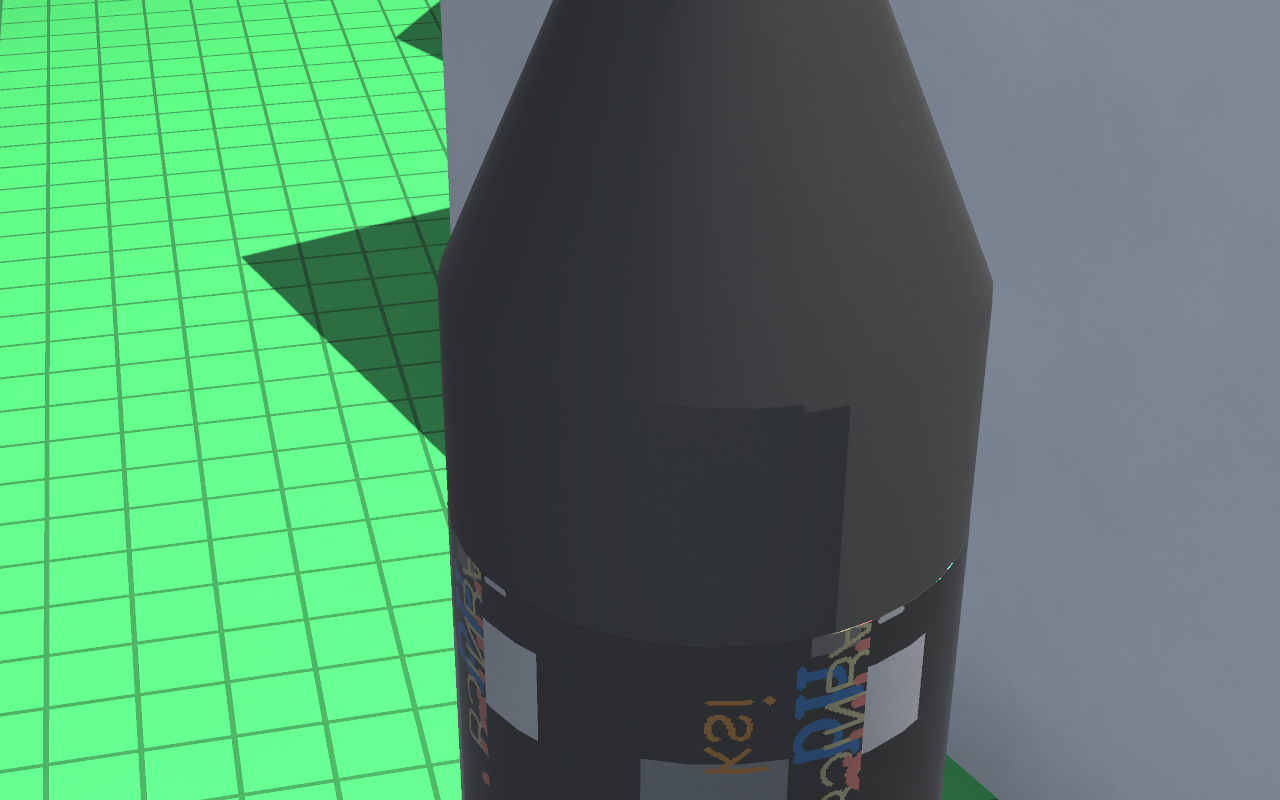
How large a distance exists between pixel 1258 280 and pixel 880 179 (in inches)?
5.12

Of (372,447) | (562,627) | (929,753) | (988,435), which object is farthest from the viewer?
(372,447)

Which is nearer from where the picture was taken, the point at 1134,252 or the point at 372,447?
the point at 1134,252

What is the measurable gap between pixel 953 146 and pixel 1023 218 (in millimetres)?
24

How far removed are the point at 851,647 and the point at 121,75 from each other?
67.2 cm

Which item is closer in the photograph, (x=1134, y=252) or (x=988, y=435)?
(x=1134, y=252)

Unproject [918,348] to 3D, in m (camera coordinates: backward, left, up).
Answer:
(-0.251, -0.035, 0.006)

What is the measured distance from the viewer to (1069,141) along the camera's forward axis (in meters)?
0.383

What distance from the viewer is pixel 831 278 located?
24.4 cm

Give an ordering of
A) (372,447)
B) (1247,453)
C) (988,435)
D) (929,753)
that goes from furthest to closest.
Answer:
(372,447)
(988,435)
(1247,453)
(929,753)

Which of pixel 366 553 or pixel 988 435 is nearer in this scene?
pixel 988 435

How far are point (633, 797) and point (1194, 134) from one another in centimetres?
16.2

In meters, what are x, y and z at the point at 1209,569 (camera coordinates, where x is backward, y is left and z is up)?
(-0.380, -0.108, -0.032)

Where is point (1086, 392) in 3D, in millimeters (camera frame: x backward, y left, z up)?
(-397, -88, 1)

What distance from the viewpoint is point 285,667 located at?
50.2 cm

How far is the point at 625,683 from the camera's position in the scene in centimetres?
26.6

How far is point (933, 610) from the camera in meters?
0.276

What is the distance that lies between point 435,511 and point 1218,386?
0.260 metres

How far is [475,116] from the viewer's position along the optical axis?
1.989 feet

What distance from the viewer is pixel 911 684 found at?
278mm

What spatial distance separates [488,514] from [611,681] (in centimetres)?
2.8

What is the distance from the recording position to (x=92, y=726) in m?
0.481

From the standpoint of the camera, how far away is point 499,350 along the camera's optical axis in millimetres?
254
